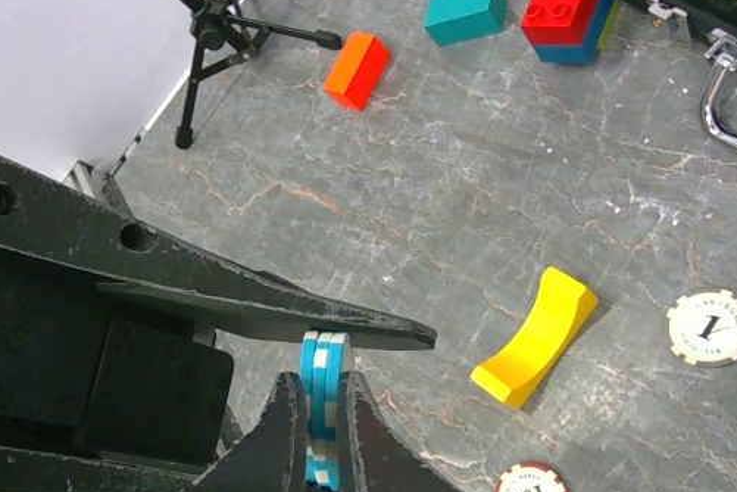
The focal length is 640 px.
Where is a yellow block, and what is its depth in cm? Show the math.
Pixel: (511, 374)
Edges: (493, 396), (575, 282)
Span in the image = √((575 − 493)² + (396 − 282)²) = 140 px
Physical span ≈ 7.5 cm
Depth = focal length × physical span ÷ span in the image = 640 × 7.5 ÷ 140 = 34.3 cm
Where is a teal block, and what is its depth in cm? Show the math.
Pixel: (467, 11)
Edges: (425, 23), (506, 2)
Span in the image = √((506 − 425)² + (23 − 2)²) = 84 px
Physical span ≈ 5.6 cm
Depth = focal length × physical span ÷ span in the image = 640 × 5.6 ÷ 84 = 42.7 cm
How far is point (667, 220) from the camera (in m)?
0.338
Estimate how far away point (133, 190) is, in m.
0.671
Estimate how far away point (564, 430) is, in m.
0.341
